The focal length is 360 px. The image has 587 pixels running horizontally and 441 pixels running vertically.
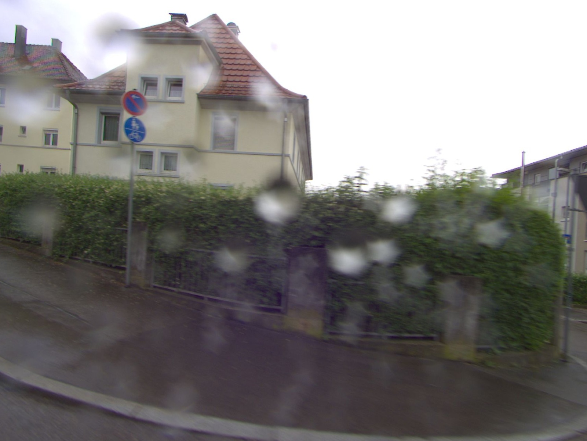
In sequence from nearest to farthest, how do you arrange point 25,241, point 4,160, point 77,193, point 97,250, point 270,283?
point 270,283 → point 97,250 → point 77,193 → point 25,241 → point 4,160

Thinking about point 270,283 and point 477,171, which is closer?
point 270,283

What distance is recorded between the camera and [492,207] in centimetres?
545

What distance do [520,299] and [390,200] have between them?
2.43m

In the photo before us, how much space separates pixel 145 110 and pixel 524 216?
21.1 feet

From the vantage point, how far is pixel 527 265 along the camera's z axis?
547 cm

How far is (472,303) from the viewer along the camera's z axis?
195 inches

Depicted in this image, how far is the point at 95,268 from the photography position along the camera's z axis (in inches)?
269

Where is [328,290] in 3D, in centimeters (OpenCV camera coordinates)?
(46, 90, 483)

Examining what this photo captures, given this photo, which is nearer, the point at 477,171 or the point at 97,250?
the point at 477,171

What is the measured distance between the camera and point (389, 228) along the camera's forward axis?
4908 millimetres

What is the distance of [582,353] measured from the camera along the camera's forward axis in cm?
746

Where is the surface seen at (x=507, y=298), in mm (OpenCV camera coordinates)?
(3126, 1090, 5268)

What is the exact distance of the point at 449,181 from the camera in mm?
5425

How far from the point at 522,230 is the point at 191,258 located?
16.5 feet

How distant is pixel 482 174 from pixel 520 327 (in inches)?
93.9

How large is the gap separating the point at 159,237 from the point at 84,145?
10.8m

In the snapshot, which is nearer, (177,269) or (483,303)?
(483,303)

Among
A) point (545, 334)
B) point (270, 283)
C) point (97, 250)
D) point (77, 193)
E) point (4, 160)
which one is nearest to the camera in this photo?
point (270, 283)

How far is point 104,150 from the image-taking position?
47.3 feet

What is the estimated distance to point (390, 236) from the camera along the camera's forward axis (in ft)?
16.0

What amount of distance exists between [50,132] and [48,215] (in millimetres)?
24222

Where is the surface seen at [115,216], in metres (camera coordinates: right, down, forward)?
(-3.33, -0.07, 6.78)
